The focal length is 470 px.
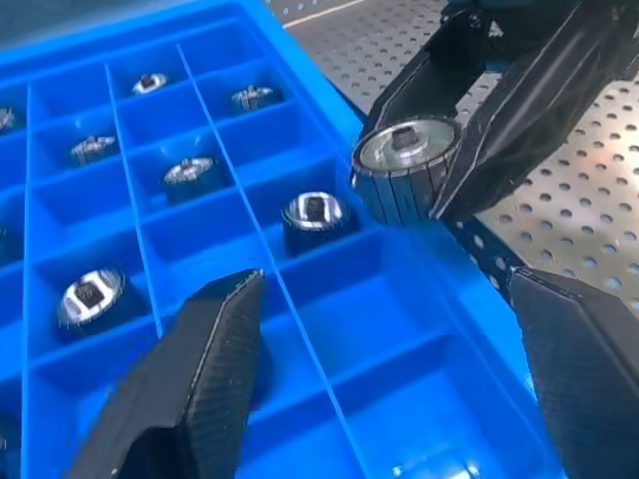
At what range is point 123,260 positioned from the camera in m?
0.217

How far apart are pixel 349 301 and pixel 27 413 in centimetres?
13.0

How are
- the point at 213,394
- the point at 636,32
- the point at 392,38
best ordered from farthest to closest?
the point at 392,38 > the point at 636,32 > the point at 213,394

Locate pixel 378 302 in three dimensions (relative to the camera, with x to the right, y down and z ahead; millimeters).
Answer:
(28, 30, 215)

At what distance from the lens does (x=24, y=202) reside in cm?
23.1

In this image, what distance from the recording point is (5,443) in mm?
165

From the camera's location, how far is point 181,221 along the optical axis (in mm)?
218

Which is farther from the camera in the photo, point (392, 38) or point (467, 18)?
point (392, 38)

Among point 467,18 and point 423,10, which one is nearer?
point 467,18

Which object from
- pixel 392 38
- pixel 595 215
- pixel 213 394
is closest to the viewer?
pixel 213 394

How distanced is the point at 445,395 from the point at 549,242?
12.7 cm

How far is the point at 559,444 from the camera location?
0.078m

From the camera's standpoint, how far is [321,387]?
0.547ft

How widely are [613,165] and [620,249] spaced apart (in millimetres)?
77

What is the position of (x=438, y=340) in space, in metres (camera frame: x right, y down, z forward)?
(0.046, 0.039, 0.175)

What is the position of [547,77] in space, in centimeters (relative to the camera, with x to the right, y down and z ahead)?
(6.6, -4.7, 13.1)

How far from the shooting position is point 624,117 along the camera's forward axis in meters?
0.331

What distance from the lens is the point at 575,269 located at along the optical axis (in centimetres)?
24.6

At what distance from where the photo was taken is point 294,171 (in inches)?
9.09

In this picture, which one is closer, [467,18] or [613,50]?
[613,50]

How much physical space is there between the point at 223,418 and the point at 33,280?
0.163 metres

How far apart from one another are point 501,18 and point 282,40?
0.146 m

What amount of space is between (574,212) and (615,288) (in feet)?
0.187
